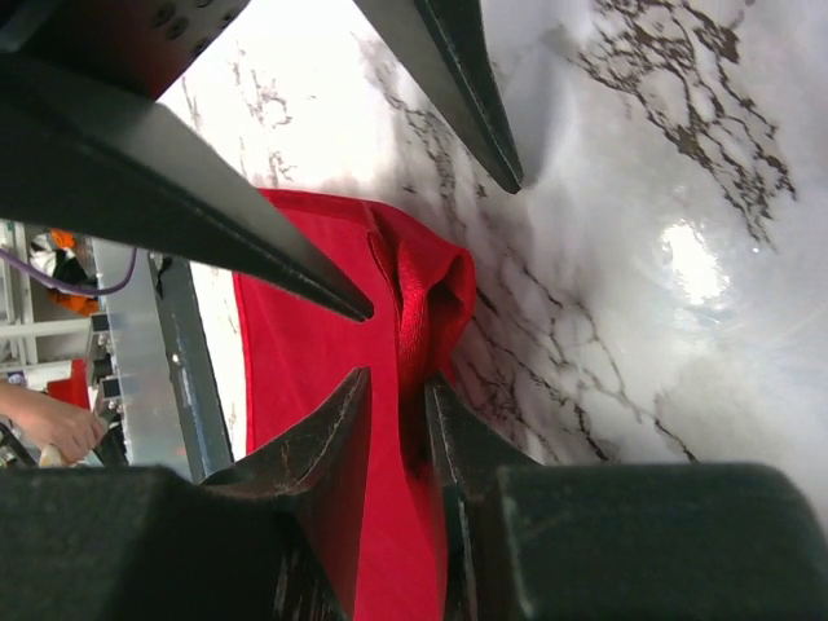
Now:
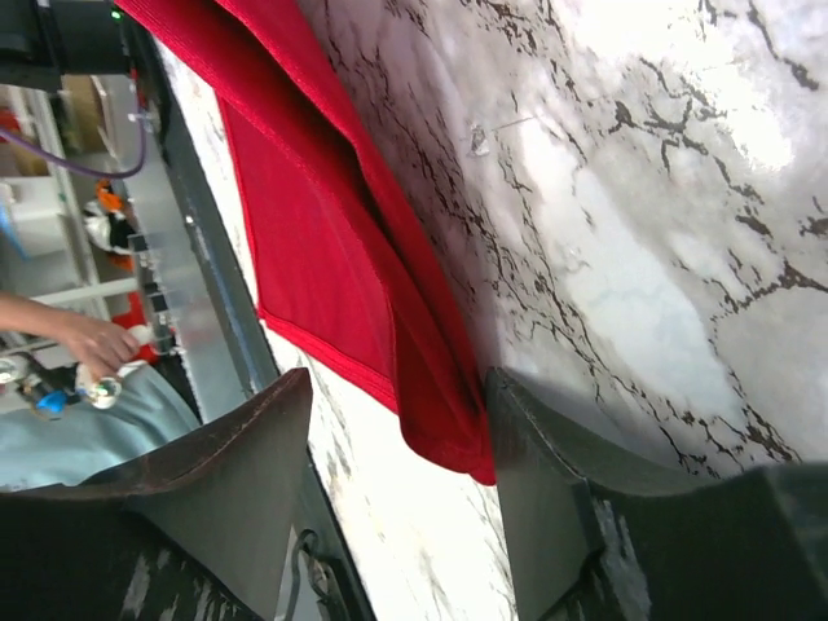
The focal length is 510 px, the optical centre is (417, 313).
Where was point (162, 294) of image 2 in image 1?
[116, 378]
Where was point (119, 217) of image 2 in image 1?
[70, 256]
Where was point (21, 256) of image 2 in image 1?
out of view
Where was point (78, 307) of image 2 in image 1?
[4, 343]
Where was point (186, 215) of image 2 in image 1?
[173, 353]
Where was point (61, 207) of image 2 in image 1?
[7, 238]
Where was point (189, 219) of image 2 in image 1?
[175, 358]
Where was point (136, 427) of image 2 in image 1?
hidden
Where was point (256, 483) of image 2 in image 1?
on the gripper
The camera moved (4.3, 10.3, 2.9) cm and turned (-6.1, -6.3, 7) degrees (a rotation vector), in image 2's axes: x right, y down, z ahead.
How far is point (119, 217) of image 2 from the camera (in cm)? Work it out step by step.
Same point in image 1: (70, 256)
Lens distortion: small
With the camera's turn undone = (70, 256) rotated by (6.1, 6.3, -7) degrees = (136, 243)
Parallax in y = 243 - 217 = 26 px
Pixels from centre = 243 - 313 = -70 px
Depth = (focal length × move down - pixels from centre × move ahead) / parallax = (510 × 10.3 - (-70) × 2.9) / 26 = (5253 - (-203)) / 26 = 5456 / 26 = 209.8 cm
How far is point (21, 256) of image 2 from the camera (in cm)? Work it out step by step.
Same point in image 1: out of view, so can't triangulate
Estimated depth ≈ 204.4 cm
